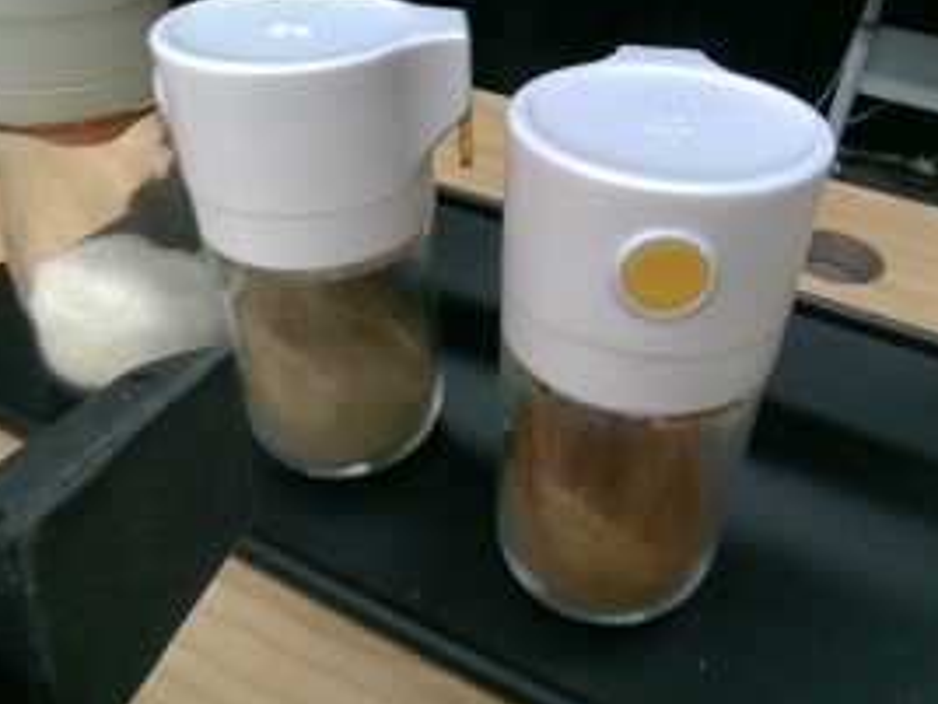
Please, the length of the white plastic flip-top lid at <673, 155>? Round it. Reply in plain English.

3 in.

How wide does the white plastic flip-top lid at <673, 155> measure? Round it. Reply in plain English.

I'd say 2 in.

